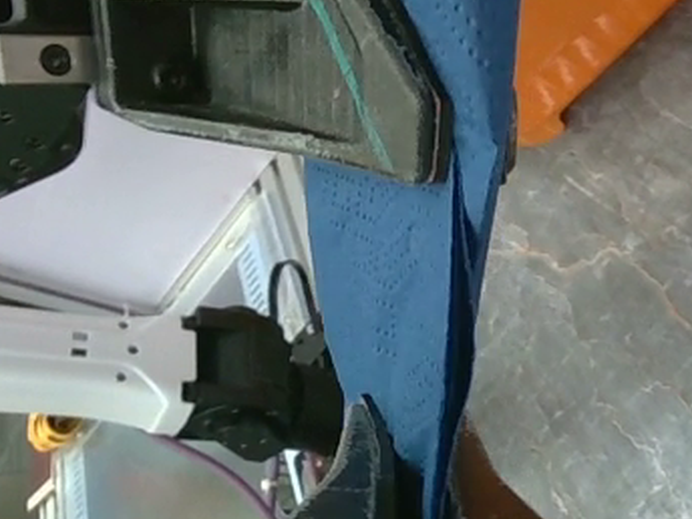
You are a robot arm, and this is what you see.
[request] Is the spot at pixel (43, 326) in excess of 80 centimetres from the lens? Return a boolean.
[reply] false
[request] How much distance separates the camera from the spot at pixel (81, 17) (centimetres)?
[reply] roughly 16.9 centimetres
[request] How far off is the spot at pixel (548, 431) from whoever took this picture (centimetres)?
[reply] roughly 45.4 centimetres
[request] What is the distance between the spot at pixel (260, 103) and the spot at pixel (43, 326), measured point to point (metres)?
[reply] roughly 0.363 metres
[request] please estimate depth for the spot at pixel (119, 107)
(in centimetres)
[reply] roughly 15.9 centimetres
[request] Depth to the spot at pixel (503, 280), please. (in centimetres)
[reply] roughly 52.0 centimetres
